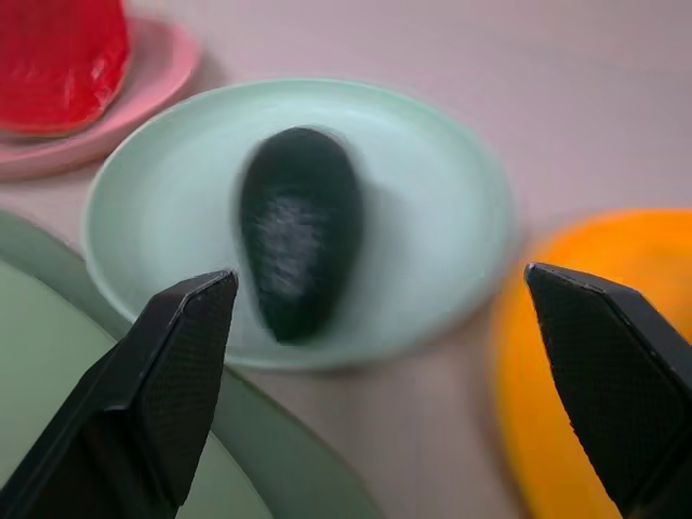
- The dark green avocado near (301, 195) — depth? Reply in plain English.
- The distance from the camera to the dark green avocado near (301, 195) is 16.0 centimeters.
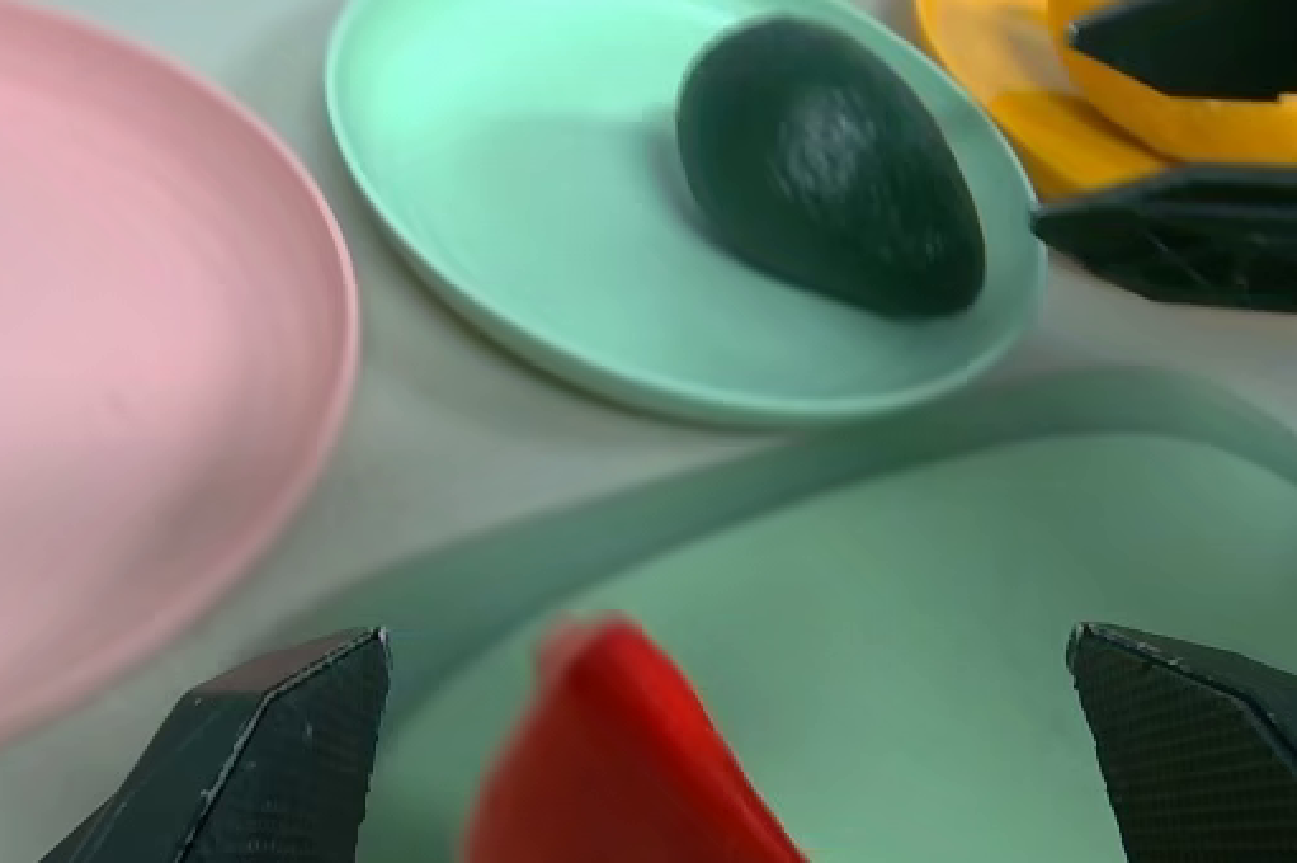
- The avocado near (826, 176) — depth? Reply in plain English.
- The distance from the camera to the avocado near (826, 176) is 23.9 centimeters.
